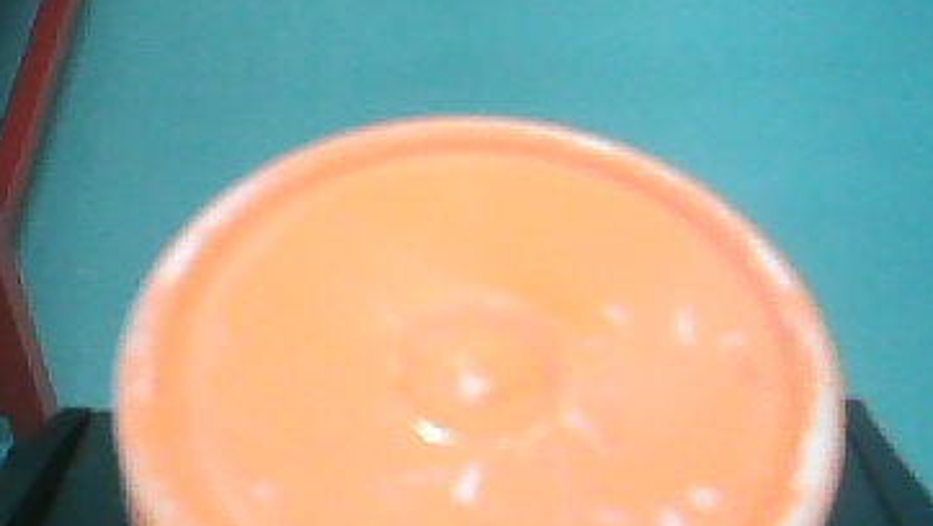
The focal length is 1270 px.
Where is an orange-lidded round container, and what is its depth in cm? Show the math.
Pixel: (483, 413)
Endpoints: (119, 458), (841, 458)
Apparent size = 841 − 119 = 722 px
Physical size ≈ 4.9 cm
Depth = focal length × physical size ÷ apparent size = 1270 × 4.9 ÷ 722 = 8.6 cm
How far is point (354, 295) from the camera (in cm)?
9.6
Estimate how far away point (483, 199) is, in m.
0.101
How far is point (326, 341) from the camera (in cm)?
9.3
